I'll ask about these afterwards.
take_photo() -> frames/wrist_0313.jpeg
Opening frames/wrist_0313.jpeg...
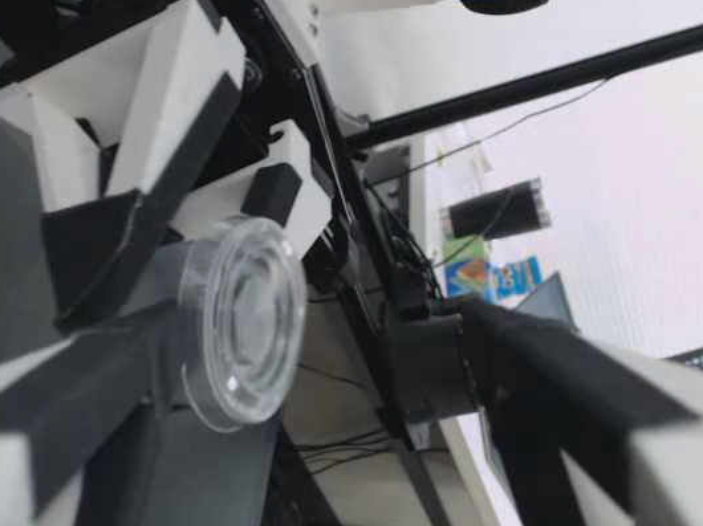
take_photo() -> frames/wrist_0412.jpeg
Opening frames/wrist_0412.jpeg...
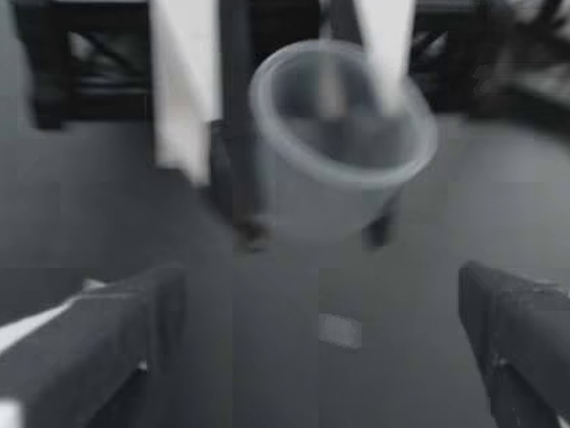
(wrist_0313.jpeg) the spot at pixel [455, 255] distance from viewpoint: 127.5 cm
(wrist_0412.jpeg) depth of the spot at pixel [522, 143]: 59.3 cm
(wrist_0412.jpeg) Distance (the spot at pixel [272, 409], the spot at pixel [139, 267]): 8.9 cm
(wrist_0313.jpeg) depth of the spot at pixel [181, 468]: 40.0 cm
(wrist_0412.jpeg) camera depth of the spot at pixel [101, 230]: 38.7 cm
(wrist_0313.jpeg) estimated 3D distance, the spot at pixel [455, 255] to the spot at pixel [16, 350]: 100.6 cm
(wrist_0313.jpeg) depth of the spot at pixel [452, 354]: 74.7 cm
